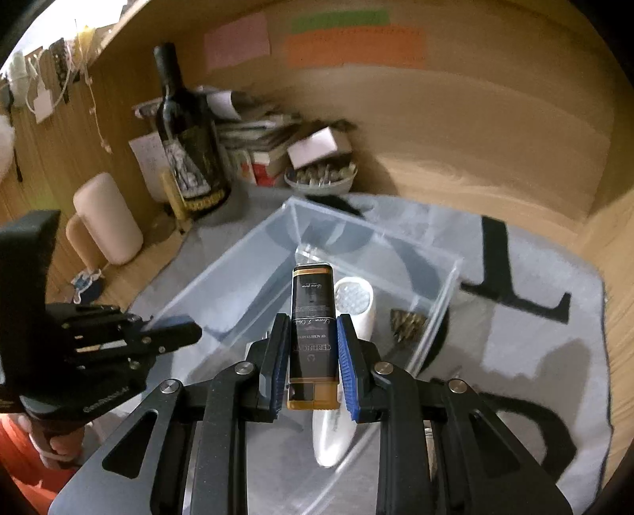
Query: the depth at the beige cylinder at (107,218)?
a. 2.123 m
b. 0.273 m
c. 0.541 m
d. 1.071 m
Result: b
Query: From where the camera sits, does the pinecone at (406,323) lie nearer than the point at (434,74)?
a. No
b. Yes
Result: b
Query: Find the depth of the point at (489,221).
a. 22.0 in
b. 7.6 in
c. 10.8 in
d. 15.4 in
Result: c
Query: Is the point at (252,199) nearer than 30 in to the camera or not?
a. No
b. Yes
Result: b
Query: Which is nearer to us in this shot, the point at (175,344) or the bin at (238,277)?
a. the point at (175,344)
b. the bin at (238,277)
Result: a
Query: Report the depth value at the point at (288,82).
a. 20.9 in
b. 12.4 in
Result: b
